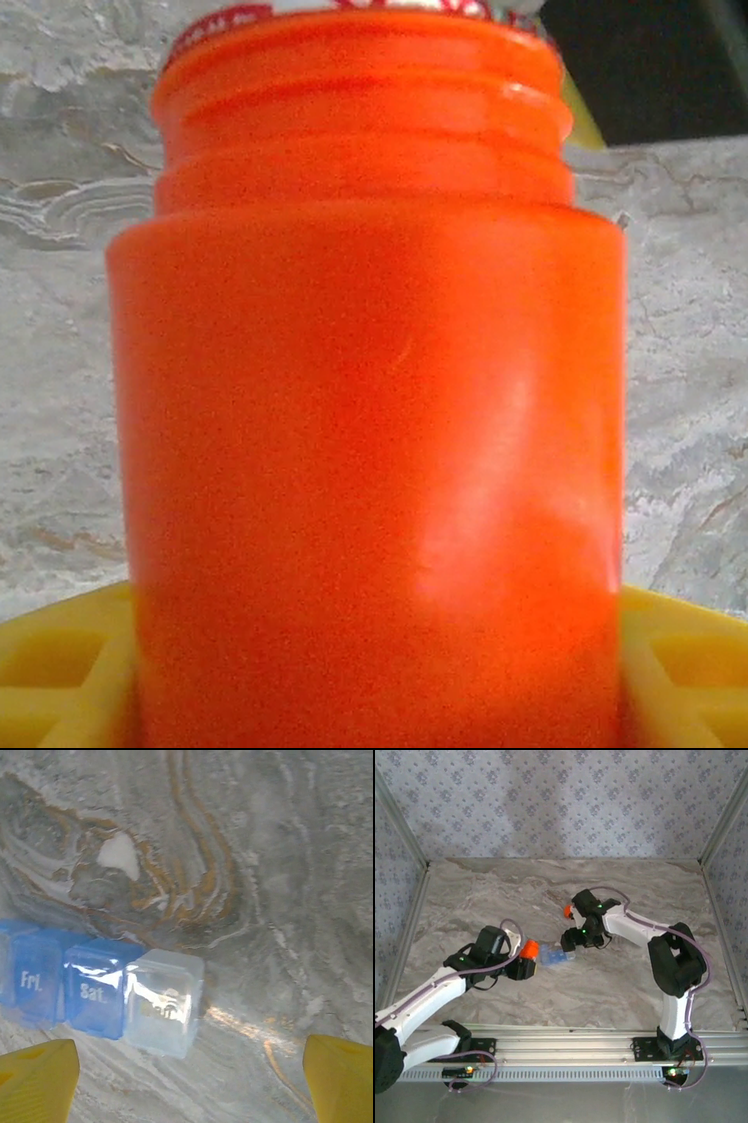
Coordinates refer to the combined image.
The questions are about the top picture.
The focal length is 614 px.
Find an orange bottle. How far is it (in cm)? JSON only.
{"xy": [367, 435], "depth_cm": 5.1}
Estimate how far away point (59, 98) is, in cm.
18.5
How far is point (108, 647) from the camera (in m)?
0.066
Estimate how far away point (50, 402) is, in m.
0.174
